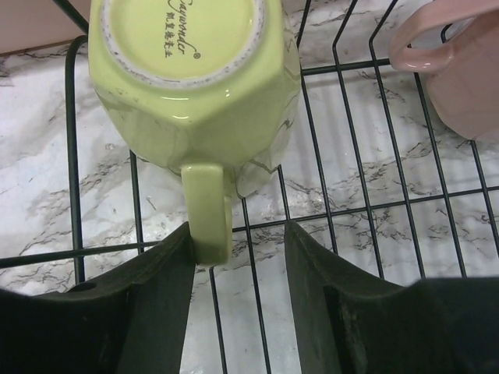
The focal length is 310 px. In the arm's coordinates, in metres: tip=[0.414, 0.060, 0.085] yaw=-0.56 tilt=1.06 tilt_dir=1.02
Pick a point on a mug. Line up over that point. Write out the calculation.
Mug: at (196, 86)
Where the gripper would land: (239, 229)
Gap right in the picture ≈ -0.009 m
Gap up in the picture ≈ 0.035 m
Picture right, in the arm's axes = (cos(yaw), sin(yaw)) = (cos(-0.56), sin(-0.56)) = (0.847, -0.531)
Picture up, in the arm's axes = (-sin(yaw), cos(yaw)) = (0.531, 0.847)
Move = gap right × picture right + gap up × picture up = -0.009 × (0.847, -0.531) + 0.035 × (0.531, 0.847) = (0.011, 0.034) m
Goal = tip + move = (0.414, 0.060) + (0.011, 0.034) = (0.425, 0.094) m
Length of the move = √(0.011² + 0.034²) = 0.036 m
Lined up already (within 0.02 m)? 0.036 ≥ 0.02, so no
